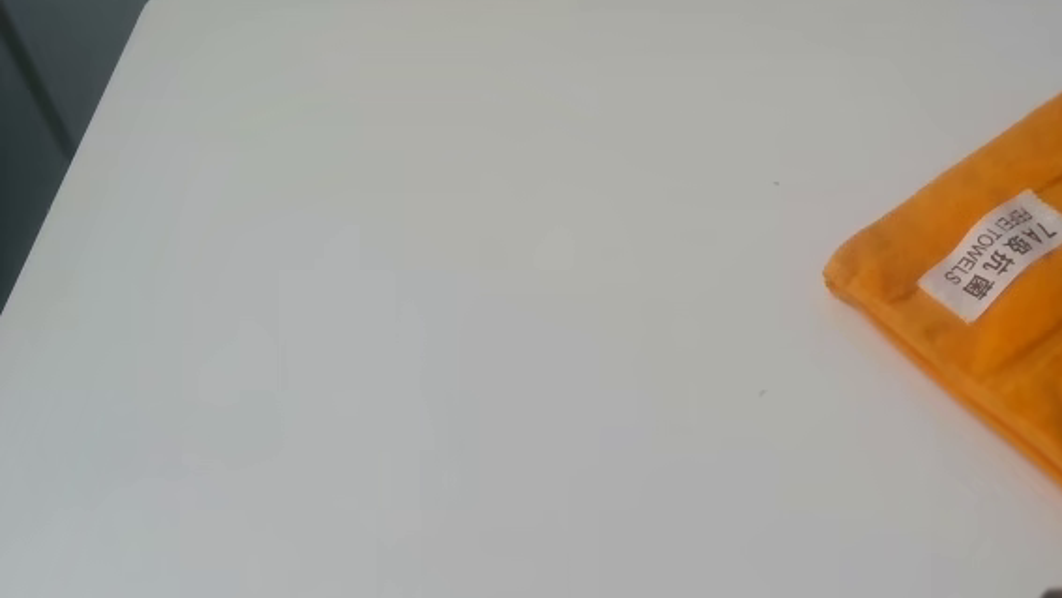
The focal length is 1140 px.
Q: Estimate depth: the small white label located at (1025, 229). Report lengths in centimetres. A rough figure will do. Spell it out.
A: Forty-nine centimetres
Q: How wide does the hand have to open to take the small white label located at (1025, 229) in centimetres? A rough figure will do. Spell it out.
A: Three centimetres
